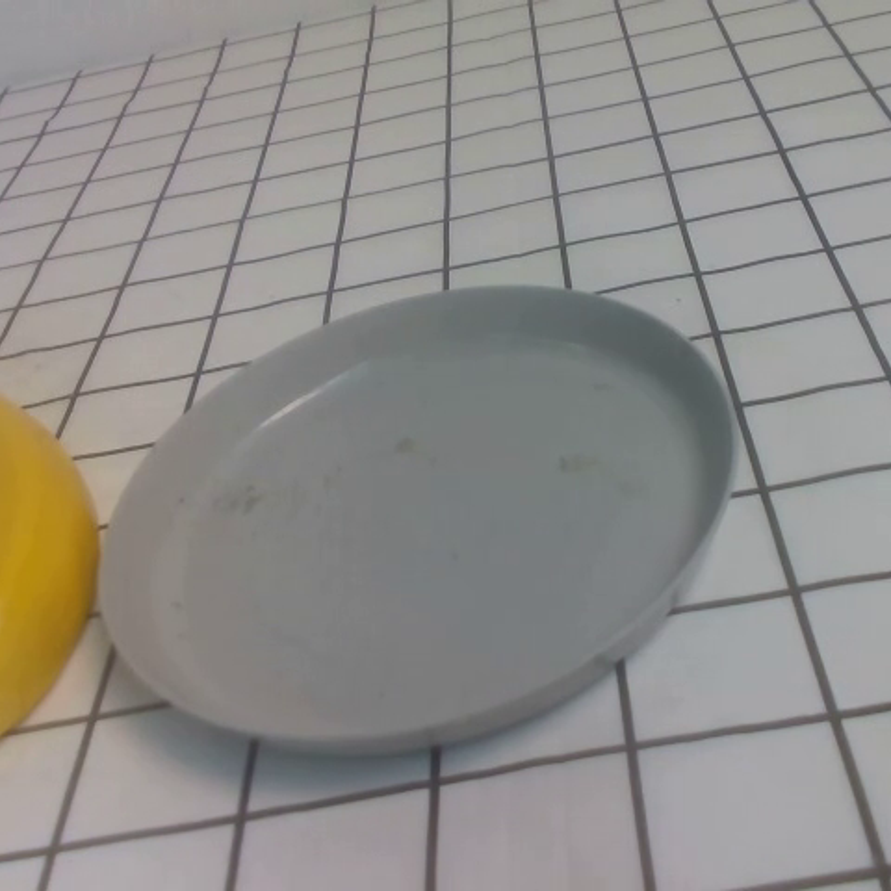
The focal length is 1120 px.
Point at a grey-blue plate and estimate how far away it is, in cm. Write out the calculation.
Position in the image: (424, 509)
Edges: (101, 603), (734, 445)
Span in pixels = sqrt((734 - 101)^2 + (603 - 445)^2) = 652 px
Actual span: about 18.5 cm
Depth = focal length * actual span / span in pixels = 1120 * 18.5 / 652 = 31.8 cm
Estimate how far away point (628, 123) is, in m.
0.530
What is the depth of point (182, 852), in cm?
27.4
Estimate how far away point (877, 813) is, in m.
0.245
